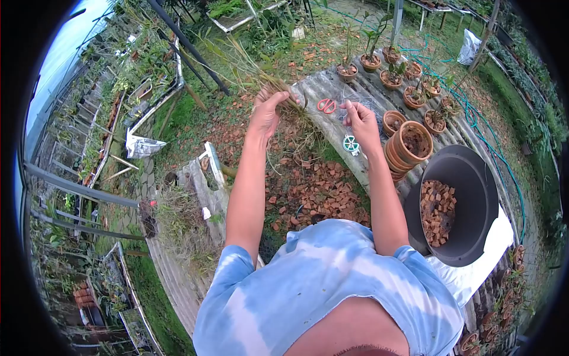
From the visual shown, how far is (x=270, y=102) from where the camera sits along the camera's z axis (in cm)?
35.3

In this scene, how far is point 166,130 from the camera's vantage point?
1.978 meters

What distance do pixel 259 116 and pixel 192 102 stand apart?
2.377 meters

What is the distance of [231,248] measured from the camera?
326mm

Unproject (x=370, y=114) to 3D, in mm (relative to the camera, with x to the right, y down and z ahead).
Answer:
(179, -162, 387)

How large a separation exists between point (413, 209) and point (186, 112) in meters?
2.586

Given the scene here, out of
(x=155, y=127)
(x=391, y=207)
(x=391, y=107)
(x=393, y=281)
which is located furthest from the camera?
(x=155, y=127)

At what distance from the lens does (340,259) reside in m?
0.265

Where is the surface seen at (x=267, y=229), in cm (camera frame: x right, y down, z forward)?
(-23.3, 39.6, 147.6)

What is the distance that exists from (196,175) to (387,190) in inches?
43.25

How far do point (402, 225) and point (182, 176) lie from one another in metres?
1.272

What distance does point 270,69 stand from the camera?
1850mm

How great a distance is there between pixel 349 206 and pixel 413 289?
4.083 feet

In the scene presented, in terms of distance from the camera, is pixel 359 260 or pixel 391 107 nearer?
pixel 359 260

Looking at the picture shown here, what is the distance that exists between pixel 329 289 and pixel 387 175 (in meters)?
0.298

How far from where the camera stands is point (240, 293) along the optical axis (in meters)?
0.223

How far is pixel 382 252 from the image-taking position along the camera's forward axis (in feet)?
1.233

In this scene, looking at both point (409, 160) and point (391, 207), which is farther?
point (409, 160)

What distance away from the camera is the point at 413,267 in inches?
9.80

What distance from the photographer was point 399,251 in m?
0.320

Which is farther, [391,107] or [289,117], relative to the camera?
[391,107]

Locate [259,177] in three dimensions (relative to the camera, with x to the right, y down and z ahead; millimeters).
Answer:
(-79, -10, 406)

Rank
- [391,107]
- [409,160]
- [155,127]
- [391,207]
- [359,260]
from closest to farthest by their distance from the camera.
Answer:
[359,260] → [391,207] → [409,160] → [391,107] → [155,127]
